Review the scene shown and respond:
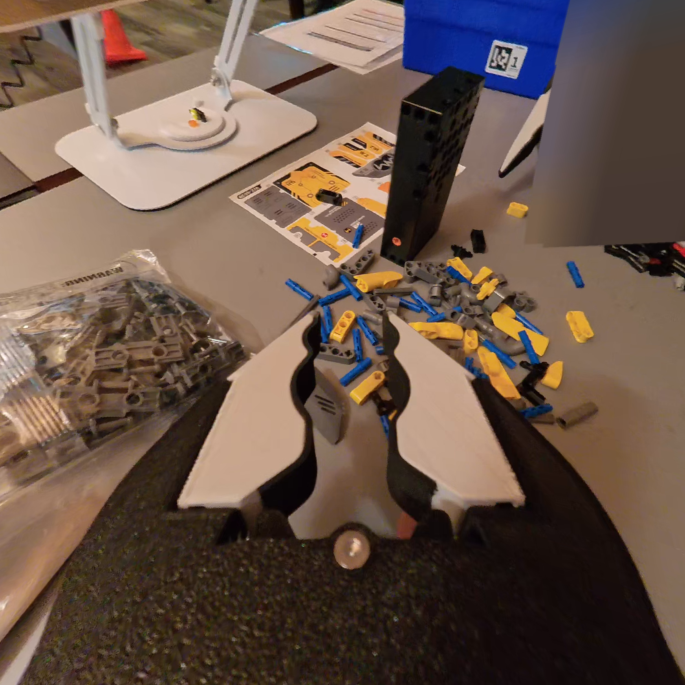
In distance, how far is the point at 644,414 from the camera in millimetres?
181

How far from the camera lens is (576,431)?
0.177 metres

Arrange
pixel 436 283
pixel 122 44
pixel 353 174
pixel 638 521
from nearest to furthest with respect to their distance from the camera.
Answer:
pixel 638 521, pixel 436 283, pixel 353 174, pixel 122 44

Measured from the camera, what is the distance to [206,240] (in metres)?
0.260

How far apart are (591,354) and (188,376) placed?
0.247m

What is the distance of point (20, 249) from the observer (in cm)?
25.2

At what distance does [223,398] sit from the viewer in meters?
0.088

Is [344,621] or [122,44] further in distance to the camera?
[122,44]

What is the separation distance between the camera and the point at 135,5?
2.782m

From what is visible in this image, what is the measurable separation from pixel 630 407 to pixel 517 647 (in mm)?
207

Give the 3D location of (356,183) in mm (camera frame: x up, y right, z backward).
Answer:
(151, 13, -302)

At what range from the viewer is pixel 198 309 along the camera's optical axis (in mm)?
198

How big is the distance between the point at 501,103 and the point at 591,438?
41.7 centimetres

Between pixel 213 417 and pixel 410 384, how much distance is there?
0.179 ft

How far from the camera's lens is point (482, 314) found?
0.215 metres

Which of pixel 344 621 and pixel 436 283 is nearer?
pixel 344 621

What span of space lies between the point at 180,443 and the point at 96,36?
0.939 ft

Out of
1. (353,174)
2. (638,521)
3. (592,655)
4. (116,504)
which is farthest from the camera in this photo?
(353,174)

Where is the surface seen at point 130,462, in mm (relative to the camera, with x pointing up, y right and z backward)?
(-57, -101, -155)

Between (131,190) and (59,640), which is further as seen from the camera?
(131,190)

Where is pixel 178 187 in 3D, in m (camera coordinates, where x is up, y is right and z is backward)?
(0.139, -0.146, -0.291)

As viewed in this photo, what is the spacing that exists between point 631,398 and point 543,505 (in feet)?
0.610

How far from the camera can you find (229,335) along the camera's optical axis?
19.5cm
